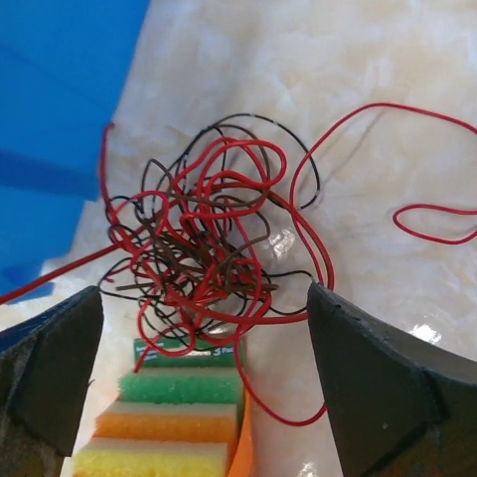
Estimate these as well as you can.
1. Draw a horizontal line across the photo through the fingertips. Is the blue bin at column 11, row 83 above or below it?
above
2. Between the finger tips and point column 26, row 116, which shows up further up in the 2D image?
point column 26, row 116
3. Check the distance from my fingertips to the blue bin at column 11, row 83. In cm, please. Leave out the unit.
11.7
